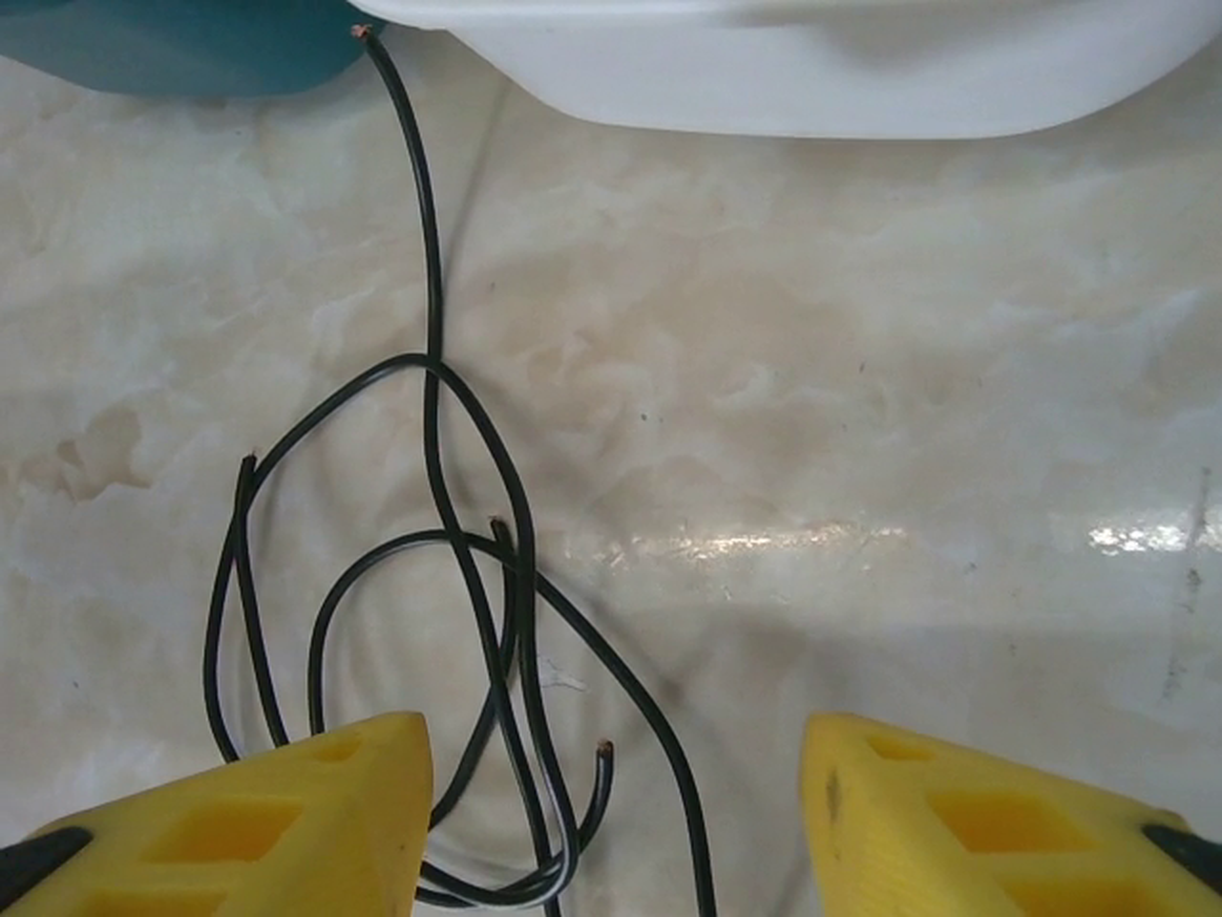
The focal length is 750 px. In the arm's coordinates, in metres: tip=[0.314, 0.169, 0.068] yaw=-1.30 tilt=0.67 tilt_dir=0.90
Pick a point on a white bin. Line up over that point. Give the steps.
White bin: pixel (816, 67)
Going straight down, the gripper lands at: (740, 667)
Gap right in the image ≈ 0.024 m
Gap up in the image ≈ 0.091 m
Image right, in the arm's axes = (cos(yaw), sin(yaw)) = (cos(-1.30), sin(-1.30)) = (0.267, -0.964)
Image up, in the arm's axes = (-sin(yaw), cos(yaw)) = (0.964, 0.267)
Move = gap right × image right + gap up × image up = 0.024 × (0.267, -0.964) + 0.091 × (0.964, 0.267) = (0.094, 0.001) m
New position = tip + move = (0.314, 0.169) + (0.094, 0.001) = (0.408, 0.170) m
Length of the move = √(0.094² + 0.001²) = 0.094 m
Lined up before the move (within 0.02 m)? 0.094 ≥ 0.02, so no
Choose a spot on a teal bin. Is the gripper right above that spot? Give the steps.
Teal bin: pixel (210, 48)
Going straight down, the gripper lands at: (740, 667)
Gap right in the image ≈ -0.106 m
Gap up in the image ≈ 0.132 m
Image right, in the arm's axes = (cos(yaw), sin(yaw)) = (cos(-1.30), sin(-1.30)) = (0.267, -0.964)
Image up, in the arm's axes = (-sin(yaw), cos(yaw)) = (0.964, 0.267)
Move = gap right × image right + gap up × image up = -0.106 × (0.267, -0.964) + 0.132 × (0.964, 0.267) = (0.099, 0.137) m
New position = tip + move = (0.314, 0.169) + (0.099, 0.137) = (0.413, 0.306) m
Length of the move = √(0.099² + 0.137²) = 0.169 m
Lined up (within 0.02 m)? 0.169 ≥ 0.02, so no
